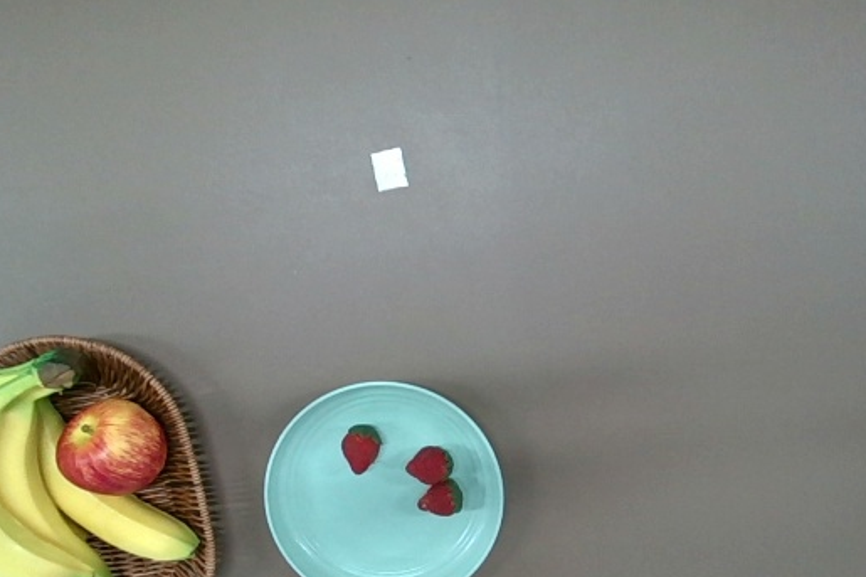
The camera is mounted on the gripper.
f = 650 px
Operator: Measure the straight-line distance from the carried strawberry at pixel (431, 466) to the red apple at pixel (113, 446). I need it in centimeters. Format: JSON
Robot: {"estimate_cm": 24.2}
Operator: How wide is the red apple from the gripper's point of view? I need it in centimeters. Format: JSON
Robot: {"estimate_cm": 7.7}
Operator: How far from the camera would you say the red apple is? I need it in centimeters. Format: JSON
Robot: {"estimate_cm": 48.4}
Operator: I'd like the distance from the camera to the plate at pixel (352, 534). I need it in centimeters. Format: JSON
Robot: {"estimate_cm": 56.8}
